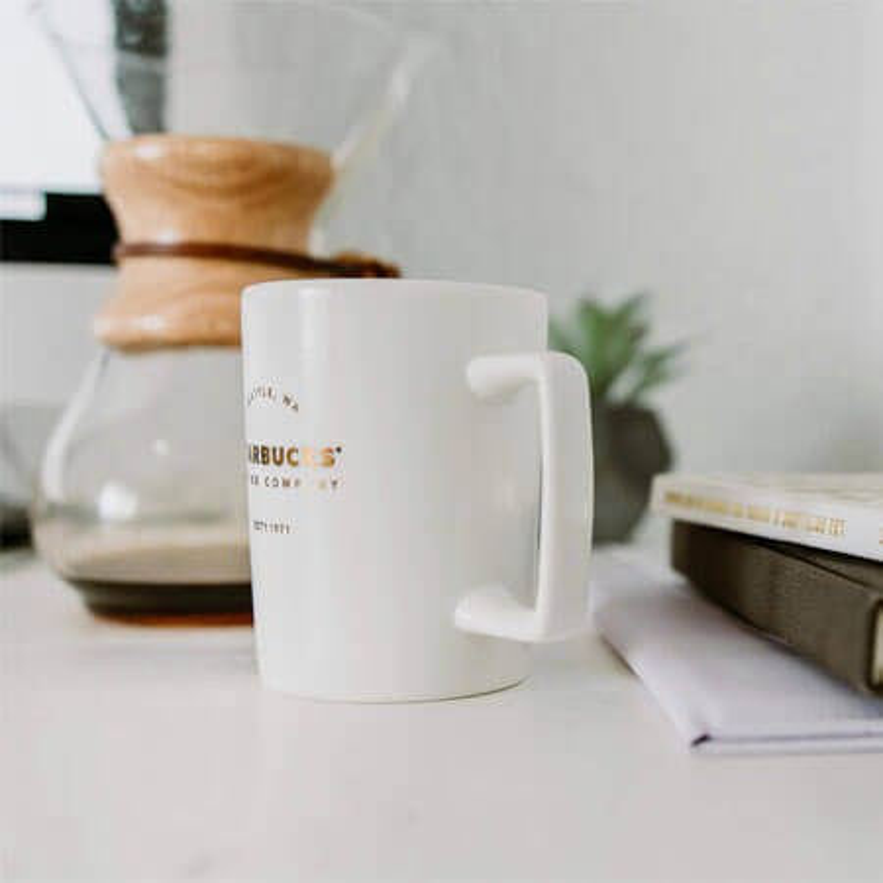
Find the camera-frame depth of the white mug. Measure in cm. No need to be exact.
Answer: 41
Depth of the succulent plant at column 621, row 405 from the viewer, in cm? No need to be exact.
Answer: 74
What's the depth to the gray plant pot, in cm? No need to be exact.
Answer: 73
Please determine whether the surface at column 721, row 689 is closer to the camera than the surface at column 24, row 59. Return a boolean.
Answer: True
